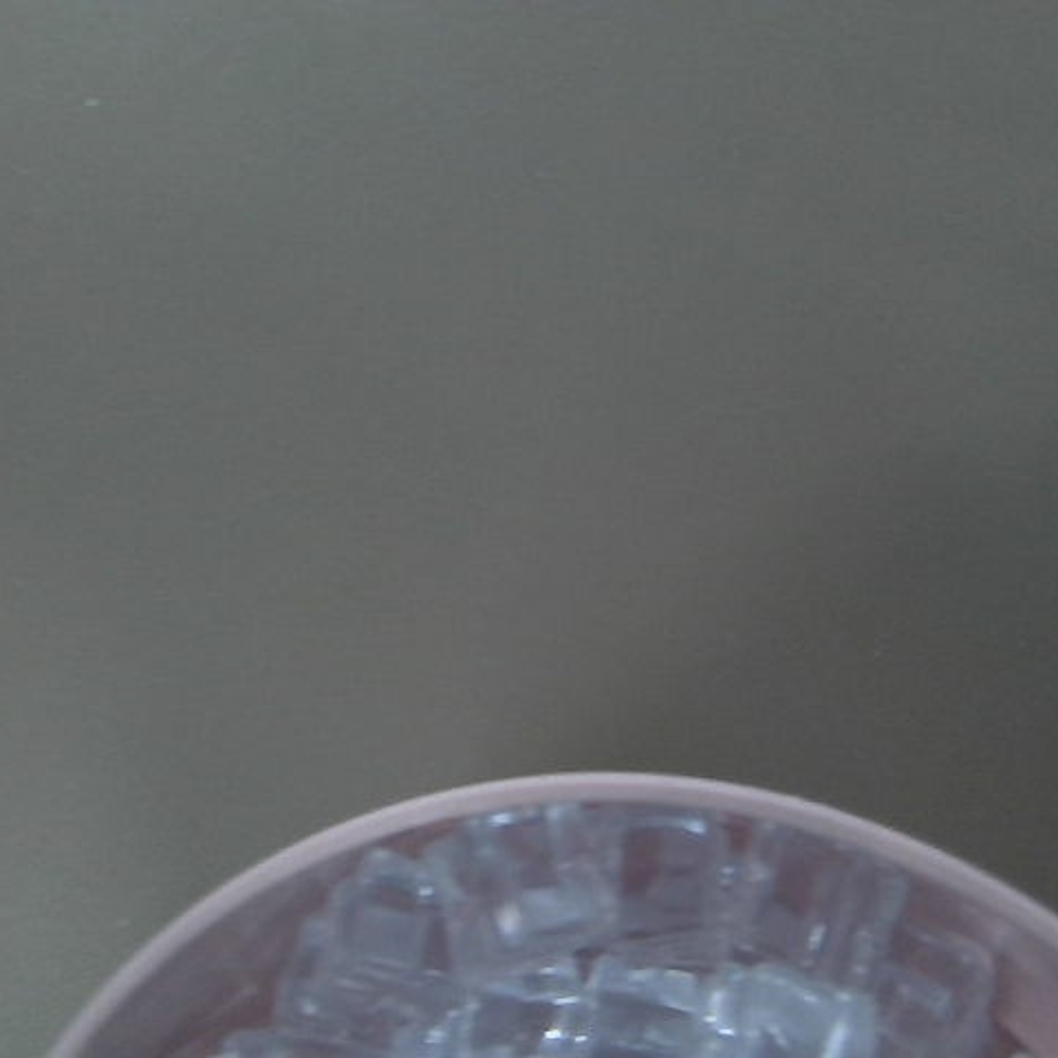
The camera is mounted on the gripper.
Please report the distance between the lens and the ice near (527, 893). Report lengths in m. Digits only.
0.171
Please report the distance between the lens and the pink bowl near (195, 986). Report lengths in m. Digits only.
0.168
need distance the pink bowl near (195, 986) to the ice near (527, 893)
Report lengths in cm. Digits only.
5.7
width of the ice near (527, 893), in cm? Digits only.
2.6
